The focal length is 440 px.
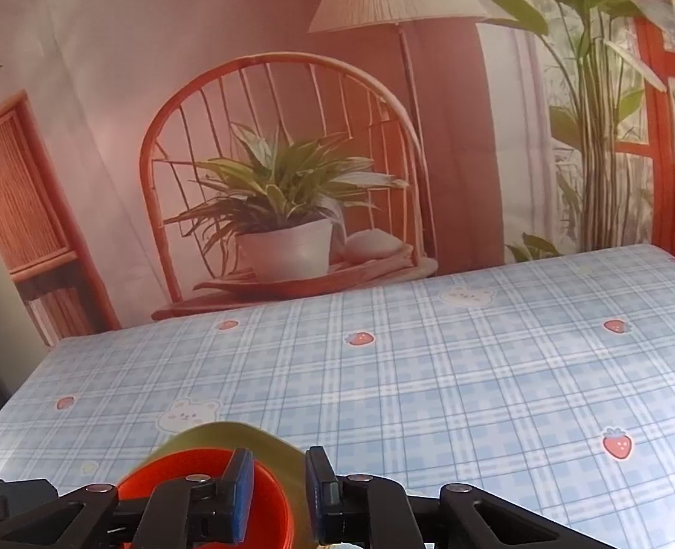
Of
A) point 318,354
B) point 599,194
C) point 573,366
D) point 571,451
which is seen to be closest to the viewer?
point 571,451

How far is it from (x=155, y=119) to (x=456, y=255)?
19.19 inches

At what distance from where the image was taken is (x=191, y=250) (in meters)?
0.672

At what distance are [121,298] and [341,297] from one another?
1.277ft

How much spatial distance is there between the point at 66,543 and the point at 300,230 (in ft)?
2.013

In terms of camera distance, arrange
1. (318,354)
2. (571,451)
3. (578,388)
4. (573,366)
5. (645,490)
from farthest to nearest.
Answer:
(318,354) → (573,366) → (578,388) → (571,451) → (645,490)

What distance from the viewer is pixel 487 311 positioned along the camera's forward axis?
18.24 inches

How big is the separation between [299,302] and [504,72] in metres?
0.435

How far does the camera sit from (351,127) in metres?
0.599

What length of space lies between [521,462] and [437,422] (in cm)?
7.7

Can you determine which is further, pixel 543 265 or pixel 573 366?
pixel 543 265

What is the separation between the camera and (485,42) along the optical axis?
0.543 m

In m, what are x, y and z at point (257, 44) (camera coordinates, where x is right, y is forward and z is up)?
(-0.095, 0.544, 0.312)

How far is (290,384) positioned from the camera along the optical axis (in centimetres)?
41.5

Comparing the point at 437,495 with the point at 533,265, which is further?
the point at 533,265

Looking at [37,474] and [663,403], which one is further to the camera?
[37,474]

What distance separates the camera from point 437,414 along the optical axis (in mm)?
343

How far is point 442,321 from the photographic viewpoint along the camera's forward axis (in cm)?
46.4

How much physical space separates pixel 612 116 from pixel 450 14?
0.934ft

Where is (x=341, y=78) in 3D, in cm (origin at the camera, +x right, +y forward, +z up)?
(1.1, 56.8, 26.3)

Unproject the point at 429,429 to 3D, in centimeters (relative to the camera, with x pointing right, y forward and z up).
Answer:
(7.3, 33.0, -11.6)

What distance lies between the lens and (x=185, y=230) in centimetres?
65.7

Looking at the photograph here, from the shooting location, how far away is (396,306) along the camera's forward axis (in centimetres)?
51.4
